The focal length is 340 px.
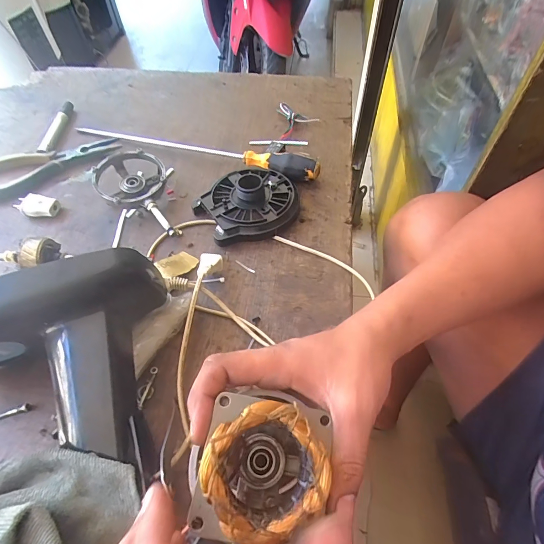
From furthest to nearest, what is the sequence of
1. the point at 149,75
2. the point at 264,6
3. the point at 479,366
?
1. the point at 264,6
2. the point at 149,75
3. the point at 479,366

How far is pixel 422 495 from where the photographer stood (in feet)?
2.208

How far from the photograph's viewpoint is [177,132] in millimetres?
567

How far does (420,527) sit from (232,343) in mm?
610

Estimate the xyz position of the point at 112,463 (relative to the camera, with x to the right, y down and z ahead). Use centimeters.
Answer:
(-11.1, 13.4, 23.8)

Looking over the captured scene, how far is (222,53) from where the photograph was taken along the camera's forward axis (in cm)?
157.7

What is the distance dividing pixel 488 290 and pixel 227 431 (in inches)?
9.28

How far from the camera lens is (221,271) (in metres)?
0.393

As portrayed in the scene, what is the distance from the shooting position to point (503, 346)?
0.367 metres

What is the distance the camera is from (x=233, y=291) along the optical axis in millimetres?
381

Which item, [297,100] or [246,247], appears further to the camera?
[297,100]

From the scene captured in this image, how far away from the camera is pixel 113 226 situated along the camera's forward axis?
439mm

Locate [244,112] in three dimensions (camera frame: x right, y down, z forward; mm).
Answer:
(-47, -279, 605)

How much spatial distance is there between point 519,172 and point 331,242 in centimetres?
22.1

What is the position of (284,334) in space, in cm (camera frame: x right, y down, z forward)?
(1.3, 6.4, 34.9)

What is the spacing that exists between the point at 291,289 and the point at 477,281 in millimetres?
178

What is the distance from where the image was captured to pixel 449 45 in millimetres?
787

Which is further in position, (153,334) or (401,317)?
(153,334)

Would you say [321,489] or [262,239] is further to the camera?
[262,239]

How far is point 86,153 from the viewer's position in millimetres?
515

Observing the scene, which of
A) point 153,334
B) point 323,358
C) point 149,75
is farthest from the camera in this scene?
point 149,75

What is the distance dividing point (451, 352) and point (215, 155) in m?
0.412

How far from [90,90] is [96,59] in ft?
6.348
